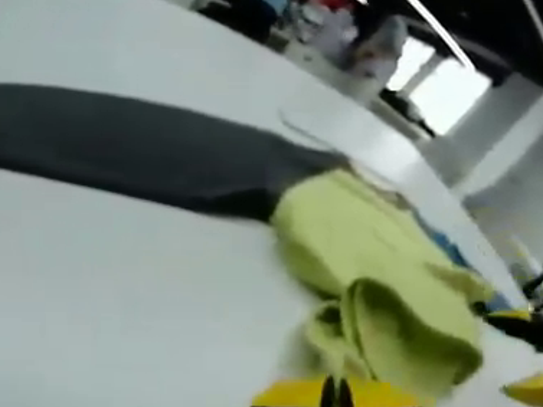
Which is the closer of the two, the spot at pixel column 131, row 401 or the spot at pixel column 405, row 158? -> spot at pixel column 131, row 401
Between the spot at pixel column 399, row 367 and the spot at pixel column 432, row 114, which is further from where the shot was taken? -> spot at pixel column 432, row 114
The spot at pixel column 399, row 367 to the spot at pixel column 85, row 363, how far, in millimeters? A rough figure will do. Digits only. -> 168
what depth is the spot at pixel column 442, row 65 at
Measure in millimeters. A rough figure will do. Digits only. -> 4689
